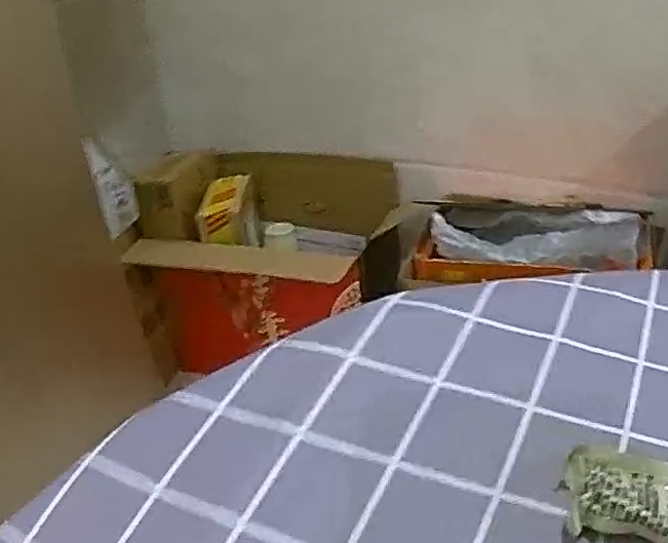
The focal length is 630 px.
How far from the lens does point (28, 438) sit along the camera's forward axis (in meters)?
0.81

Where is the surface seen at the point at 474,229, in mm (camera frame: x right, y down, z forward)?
(211, -67, 953)

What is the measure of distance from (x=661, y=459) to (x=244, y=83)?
1.13 metres

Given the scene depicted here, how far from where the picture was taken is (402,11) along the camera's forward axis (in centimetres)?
99.3

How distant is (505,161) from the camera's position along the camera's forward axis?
1.06m

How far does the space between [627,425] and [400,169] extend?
0.99 m

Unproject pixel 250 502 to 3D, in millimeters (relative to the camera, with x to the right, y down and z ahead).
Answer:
(-27, 68, 181)

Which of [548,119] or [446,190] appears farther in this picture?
[446,190]

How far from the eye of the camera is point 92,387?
3.098 ft

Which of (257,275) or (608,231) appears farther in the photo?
(257,275)

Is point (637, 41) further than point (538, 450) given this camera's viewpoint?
Yes

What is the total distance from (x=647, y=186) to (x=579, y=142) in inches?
5.41

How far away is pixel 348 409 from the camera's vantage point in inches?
8.27

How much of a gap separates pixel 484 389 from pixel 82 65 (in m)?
1.35

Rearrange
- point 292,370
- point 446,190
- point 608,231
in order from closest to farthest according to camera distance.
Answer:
point 292,370, point 608,231, point 446,190

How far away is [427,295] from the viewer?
0.26 metres

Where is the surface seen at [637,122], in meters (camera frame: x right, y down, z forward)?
(0.467, -0.262, 0.920)

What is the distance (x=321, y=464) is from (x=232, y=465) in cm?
3.0

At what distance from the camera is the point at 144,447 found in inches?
8.15

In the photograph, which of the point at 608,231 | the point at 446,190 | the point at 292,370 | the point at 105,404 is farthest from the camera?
the point at 446,190

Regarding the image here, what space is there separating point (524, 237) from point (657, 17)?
410 millimetres

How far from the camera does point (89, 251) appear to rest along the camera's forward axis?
0.92m

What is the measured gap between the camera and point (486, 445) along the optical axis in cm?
18.9
